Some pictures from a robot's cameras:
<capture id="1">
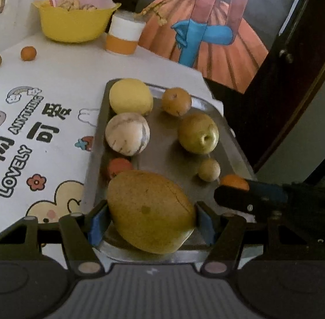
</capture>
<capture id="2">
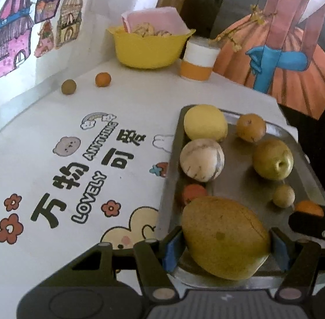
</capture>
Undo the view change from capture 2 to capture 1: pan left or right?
left

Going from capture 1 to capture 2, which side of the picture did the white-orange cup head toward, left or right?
right

